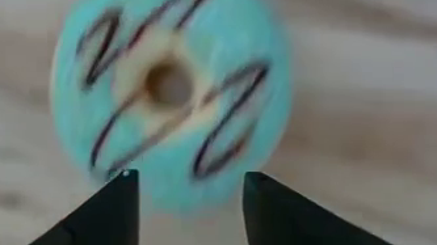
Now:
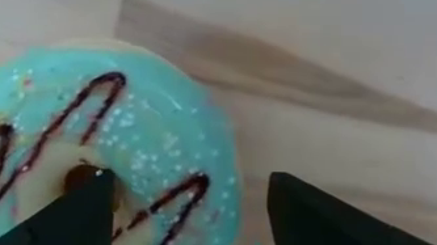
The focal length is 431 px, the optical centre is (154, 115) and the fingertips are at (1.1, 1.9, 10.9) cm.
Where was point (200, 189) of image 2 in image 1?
[260, 76]
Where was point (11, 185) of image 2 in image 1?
[113, 60]
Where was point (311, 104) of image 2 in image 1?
[345, 24]
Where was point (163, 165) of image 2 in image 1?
[236, 52]
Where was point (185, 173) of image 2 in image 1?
[252, 60]
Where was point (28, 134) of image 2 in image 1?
[133, 19]
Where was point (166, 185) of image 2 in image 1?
[236, 67]
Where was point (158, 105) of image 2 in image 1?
[237, 5]
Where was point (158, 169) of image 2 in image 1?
[232, 55]
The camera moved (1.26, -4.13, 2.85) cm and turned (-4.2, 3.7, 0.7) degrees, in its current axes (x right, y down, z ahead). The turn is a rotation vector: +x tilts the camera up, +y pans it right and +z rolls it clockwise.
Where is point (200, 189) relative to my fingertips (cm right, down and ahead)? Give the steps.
In image 1: (260, 76)
Lens distortion: small
With the camera's turn undone = (260, 76) rotated by (4.2, -3.7, -0.7) degrees = (231, 43)
Parallax in y = 43 − 189 = -146 px
Pixels from centre = 43 − 115 = -72 px
Depth = (focal length × move down − pixels from centre × move ahead) / parallax = (431 × (-4.13) − (-72) × 2.85) / (-146) = (-1780.03 − (-205.2)) / (-146) = -1574.83 / (-146) = 10.8 cm
Right of the camera = (x − centre x) × depth / focal length = (200 − 154) × 10.8 / 431 = 1.2 cm
Down from the camera = (y − centre y) × depth / focal length = (189 − 115) × 10.8 / 431 = 1.9 cm
From the fingertips = (right, down, depth) − fingertips = (1.2, 1.9, 10.8) − (1.1, 1.9, 10.9) = (0.1, 0.0, -0.1) cm
If I closed now, would that point be between the fingertips? yes
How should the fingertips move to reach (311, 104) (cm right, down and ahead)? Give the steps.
In image 1: (345, 24)
Lens distortion: small
With the camera's turn undone = (345, 24) rotated by (4.2, -3.7, -0.7) degrees = (314, -9)
Parallax in y = -9 − 104 = -113 px
Pixels from centre = -9 − 115 = -124 px
Depth = (focal length × move down − pixels from centre × move ahead) / parallax = (431 × (-4.13) − (-124) × 2.85) / (-113) = (-1780.03 − (-353.4)) / (-113) = -1426.63 / (-113) = 12.6 cm
Right of the camera = (x − centre x) × depth / focal length = (311 − 154) × 12.6 / 431 = 4.6 cm
Down from the camera = (y − centre y) × depth / focal length = (104 − 115) × 12.6 / 431 = -0.3 cm
From the fingertips = (right, down, depth) − fingertips = (4.6, -0.3, 12.6) − (1.1, 1.9, 10.9) = (3.5, -2.2, 1.7) cm
If I closed now, would that point be between the fingertips? no
